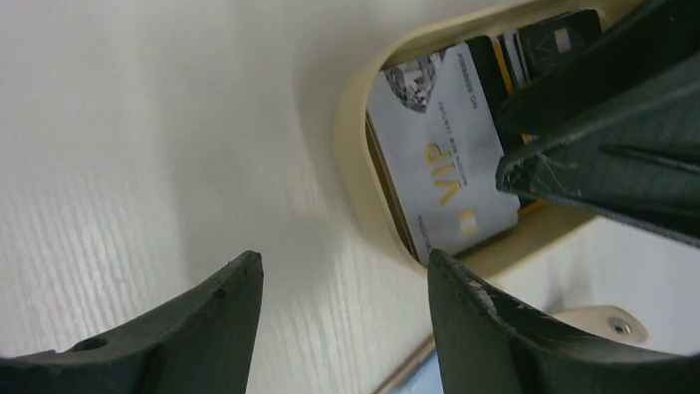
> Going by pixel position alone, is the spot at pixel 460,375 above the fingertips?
No.
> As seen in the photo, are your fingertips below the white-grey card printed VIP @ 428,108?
Yes.
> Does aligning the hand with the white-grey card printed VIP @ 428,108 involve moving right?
Yes.
